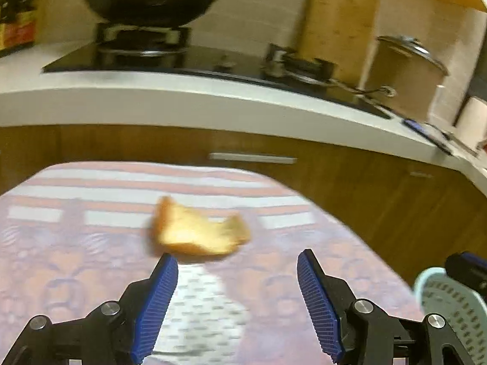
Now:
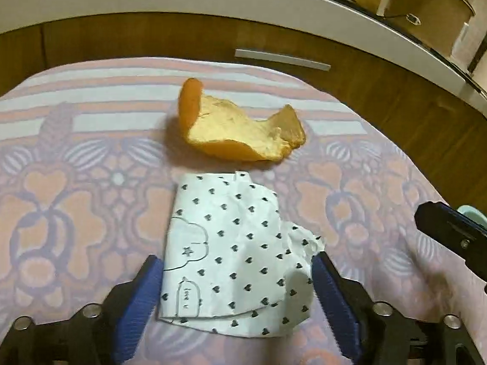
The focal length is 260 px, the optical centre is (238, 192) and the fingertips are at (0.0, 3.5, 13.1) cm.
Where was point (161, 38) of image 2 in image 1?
[151, 144]
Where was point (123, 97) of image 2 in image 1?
[121, 199]
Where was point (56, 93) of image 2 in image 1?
[70, 188]
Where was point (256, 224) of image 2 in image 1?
[205, 299]
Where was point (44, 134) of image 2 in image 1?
[64, 222]
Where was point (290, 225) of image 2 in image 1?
[229, 300]
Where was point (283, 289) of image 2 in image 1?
[218, 341]
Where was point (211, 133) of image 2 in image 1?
[178, 237]
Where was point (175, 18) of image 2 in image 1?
[162, 129]
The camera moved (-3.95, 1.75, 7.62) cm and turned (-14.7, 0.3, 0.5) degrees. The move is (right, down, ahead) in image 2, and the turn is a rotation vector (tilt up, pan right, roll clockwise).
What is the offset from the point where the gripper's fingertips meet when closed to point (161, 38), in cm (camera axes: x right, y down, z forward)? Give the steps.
Same point in image 1: (151, 144)
Lens distortion: too large to triangulate
Depth ≈ 24.2 cm
Right of the camera ≈ -8.6 cm
Down from the camera ≈ -17.1 cm
Offset = (right, down, depth) − fingertips = (-8.6, -17.1, 24.2) − (0.0, 3.5, 13.1) = (-8.6, -20.6, 11.1) cm
Between the fingers? no
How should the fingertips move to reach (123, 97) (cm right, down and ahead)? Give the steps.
Same point in image 1: (121, 199)
Lens distortion: too large to triangulate
Depth ≈ 18.7 cm
Right of the camera ≈ -9.4 cm
Down from the camera ≈ -7.8 cm
Offset = (right, down, depth) − fingertips = (-9.4, -7.8, 18.7) − (0.0, 3.5, 13.1) = (-9.4, -11.3, 5.6) cm
Between the fingers? no
